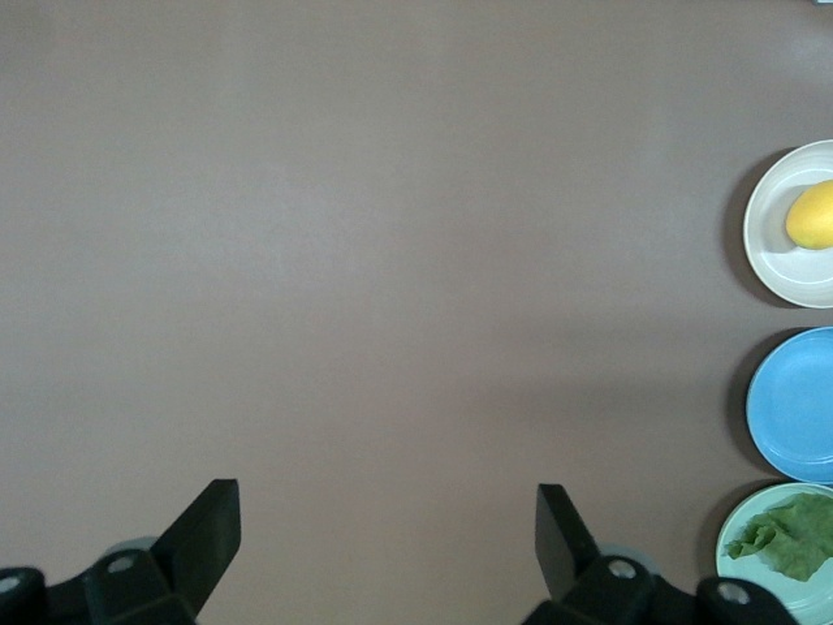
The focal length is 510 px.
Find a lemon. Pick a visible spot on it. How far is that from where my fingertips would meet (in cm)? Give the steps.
Where the fingertips would meet: at (388, 508), depth ~ 16.4 cm
Lemon: at (814, 215), depth ~ 56.7 cm
Ahead = object depth - fingertip depth = 56.7 - 16.4 = 40.3 cm
Right of the fingertips ~ 45.7 cm
Down from the fingertips ~ -17.9 cm
Straight-line distance = sqrt(ahead**2 + right**2 + down**2) = sqrt(40.3**2 + 45.7**2 + (-17.9)**2) = 63.5 cm
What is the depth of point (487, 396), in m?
0.646
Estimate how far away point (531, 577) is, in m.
0.666
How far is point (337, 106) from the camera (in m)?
0.618
